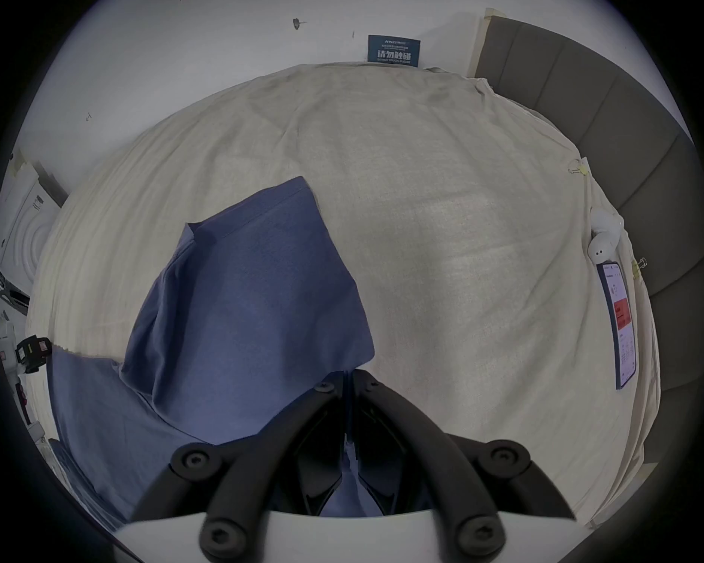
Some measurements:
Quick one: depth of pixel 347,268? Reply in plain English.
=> The range from the camera to pixel 347,268 is 14.2 cm.
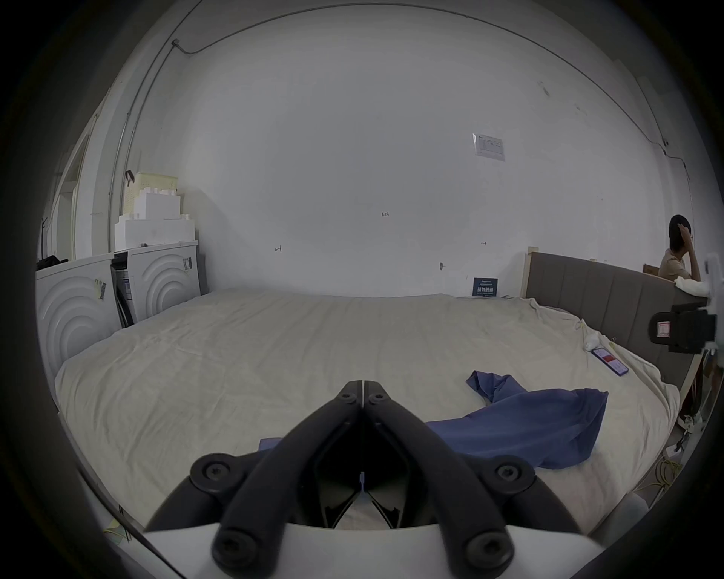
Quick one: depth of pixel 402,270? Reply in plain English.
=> The range from the camera to pixel 402,270 is 120.7 cm.
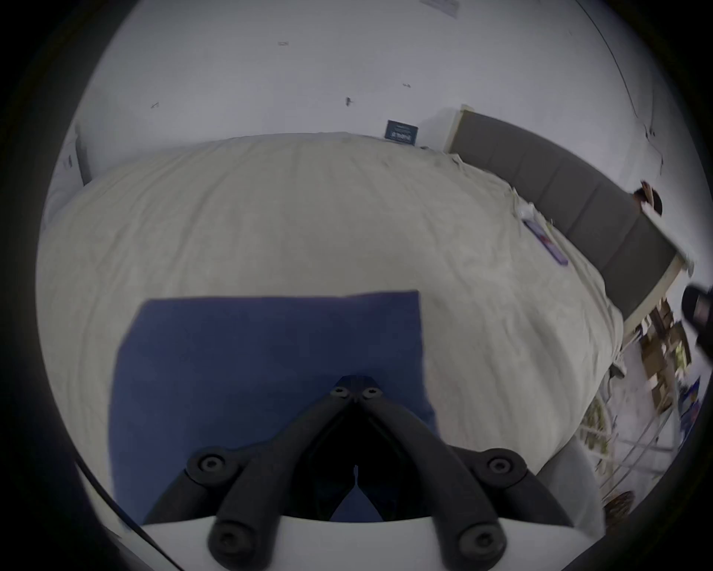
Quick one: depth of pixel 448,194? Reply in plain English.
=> The range from the camera to pixel 448,194 is 43.4 cm.
